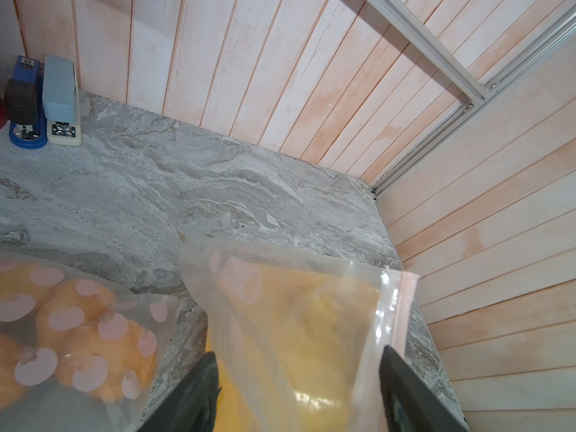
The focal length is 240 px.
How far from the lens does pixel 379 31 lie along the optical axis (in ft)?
1.592

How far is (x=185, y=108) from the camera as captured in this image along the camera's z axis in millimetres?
528

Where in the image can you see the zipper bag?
[288,307]

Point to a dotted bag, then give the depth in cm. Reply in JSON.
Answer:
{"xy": [53, 337], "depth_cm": 22.0}

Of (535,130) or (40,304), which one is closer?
(40,304)

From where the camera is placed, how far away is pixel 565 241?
47.0 cm

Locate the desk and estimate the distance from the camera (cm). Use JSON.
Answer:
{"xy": [184, 179], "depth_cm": 46.8}

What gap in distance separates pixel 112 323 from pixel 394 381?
0.269 m

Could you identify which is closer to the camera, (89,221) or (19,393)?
(19,393)

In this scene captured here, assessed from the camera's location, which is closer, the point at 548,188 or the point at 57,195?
the point at 57,195

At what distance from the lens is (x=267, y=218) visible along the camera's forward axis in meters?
0.518

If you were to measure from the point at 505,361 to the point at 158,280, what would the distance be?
0.734 m

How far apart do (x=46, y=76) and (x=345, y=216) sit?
0.618 m

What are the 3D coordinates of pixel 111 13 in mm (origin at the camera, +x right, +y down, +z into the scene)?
(-271, -292, 393)

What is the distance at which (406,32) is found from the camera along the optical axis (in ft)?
1.449

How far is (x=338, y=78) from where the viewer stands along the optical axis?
1.793ft

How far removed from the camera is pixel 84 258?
331mm

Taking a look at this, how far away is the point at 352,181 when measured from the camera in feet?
2.546

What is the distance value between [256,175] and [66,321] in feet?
1.321

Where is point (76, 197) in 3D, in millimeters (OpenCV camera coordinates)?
(-303, -25, 364)
